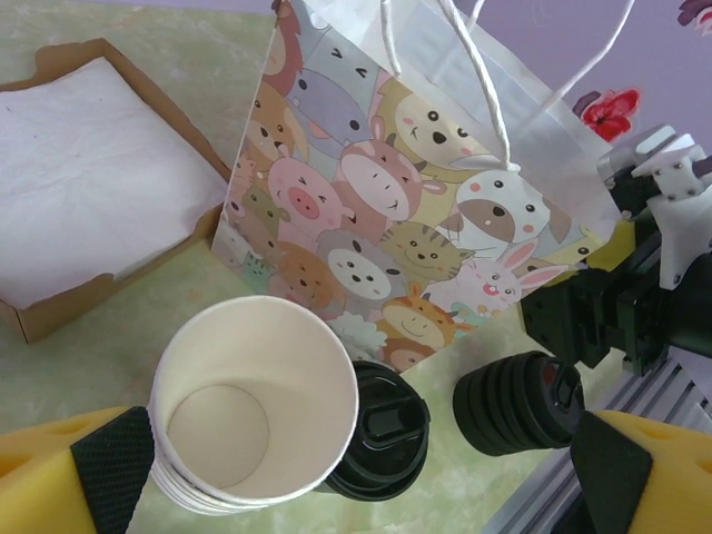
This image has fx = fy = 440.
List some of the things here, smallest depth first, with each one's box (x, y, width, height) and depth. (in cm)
1. cartoon animal gift bag: [214, 0, 389, 372]; 26.6 cm
2. black plastic lid: [326, 362, 103, 139]; 27.3 cm
3. white paper cup: [148, 296, 210, 219]; 28.3 cm
4. brown cardboard box: [0, 39, 230, 304]; 30.1 cm
5. white paper sheet: [0, 59, 226, 249]; 37.2 cm
6. black plastic lid: [527, 354, 58, 89]; 38.8 cm
7. red flower: [581, 89, 60, 53]; 66.2 cm

